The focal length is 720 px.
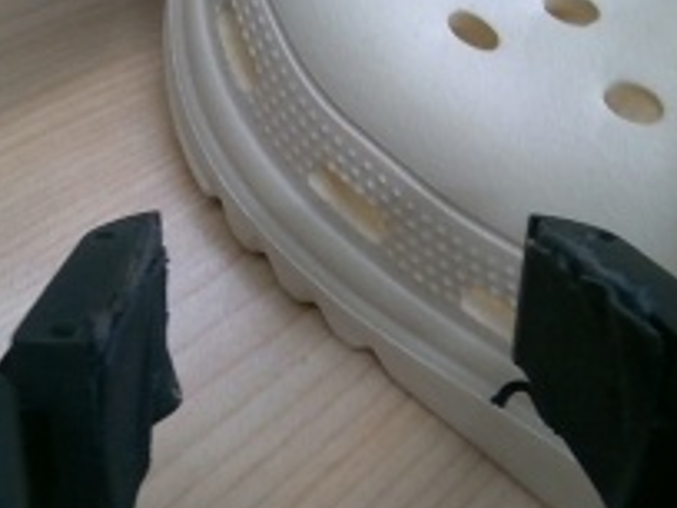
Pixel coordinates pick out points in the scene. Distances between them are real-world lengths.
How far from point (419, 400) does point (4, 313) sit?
0.299 ft

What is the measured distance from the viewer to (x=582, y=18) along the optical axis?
0.124 metres

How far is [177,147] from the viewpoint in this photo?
170 millimetres

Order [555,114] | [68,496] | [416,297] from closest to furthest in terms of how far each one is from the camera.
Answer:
1. [68,496]
2. [555,114]
3. [416,297]

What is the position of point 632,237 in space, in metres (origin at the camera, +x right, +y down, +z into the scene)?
(0.045, -0.003, 0.116)

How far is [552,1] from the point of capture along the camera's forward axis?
0.127m

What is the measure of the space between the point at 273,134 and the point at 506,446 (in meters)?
0.080

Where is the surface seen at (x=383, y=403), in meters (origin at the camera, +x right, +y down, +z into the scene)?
(0.010, 0.033, 0.161)

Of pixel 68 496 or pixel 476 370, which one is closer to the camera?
pixel 68 496

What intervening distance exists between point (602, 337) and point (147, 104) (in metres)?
0.125

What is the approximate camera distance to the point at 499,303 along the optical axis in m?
0.132

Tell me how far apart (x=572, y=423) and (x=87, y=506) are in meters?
0.058

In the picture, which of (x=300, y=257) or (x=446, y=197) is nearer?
(x=446, y=197)

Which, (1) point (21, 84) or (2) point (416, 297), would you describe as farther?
(1) point (21, 84)

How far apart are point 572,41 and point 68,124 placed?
4.33 inches

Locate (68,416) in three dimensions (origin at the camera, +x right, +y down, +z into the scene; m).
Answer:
(-0.027, 0.016, 0.070)

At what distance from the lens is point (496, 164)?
0.122 metres

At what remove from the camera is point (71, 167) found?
16.0 cm

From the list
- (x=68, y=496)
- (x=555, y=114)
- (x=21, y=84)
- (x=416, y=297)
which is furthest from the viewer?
(x=21, y=84)

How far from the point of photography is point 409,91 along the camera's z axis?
12.4 cm

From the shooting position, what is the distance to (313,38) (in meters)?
0.129

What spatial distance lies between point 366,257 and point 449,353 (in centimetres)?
2.5

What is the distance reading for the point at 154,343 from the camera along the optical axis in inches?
3.66
